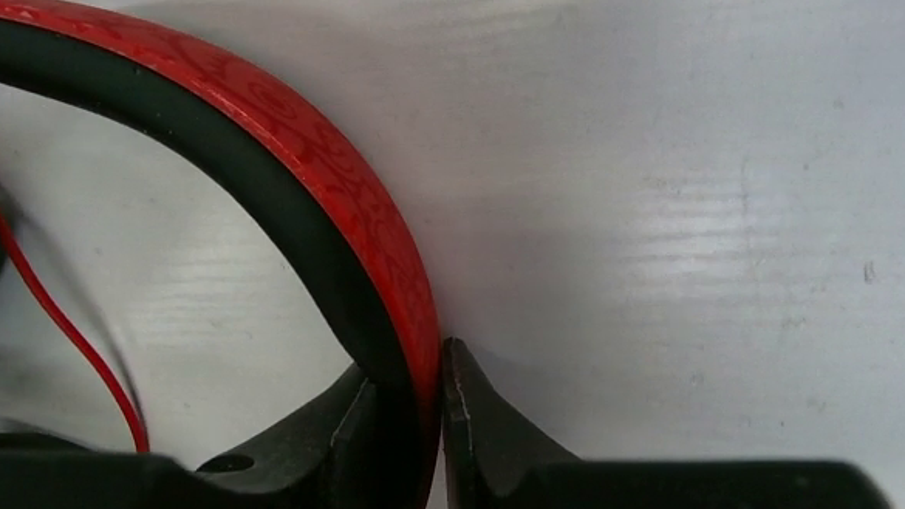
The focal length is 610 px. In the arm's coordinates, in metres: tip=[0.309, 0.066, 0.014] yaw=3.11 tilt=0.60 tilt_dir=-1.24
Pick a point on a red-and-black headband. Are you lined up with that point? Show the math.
Red-and-black headband: at (305, 170)
Spot straight below the gripper: (420, 353)
Gap right in the picture ≈ -0.011 m
Gap up in the picture ≈ 0.049 m
Picture right, in the arm's axes = (cos(yaw), sin(yaw)) = (cos(3.11), sin(3.11)) = (-1.000, 0.032)
Picture up, in the arm's axes = (-sin(yaw), cos(yaw)) = (-0.032, -1.000)
Move = gap right × picture right + gap up × picture up = -0.011 × (-1.000, 0.032) + 0.049 × (-0.032, -1.000) = (0.009, -0.049) m
New position = tip + move = (0.309, 0.066) + (0.009, -0.049) = (0.318, 0.017) m
Length of the move = √(0.009² + (-0.049)²) = 0.050 m
Lined up (within 0.02 m)? 0.050 ≥ 0.02, so no
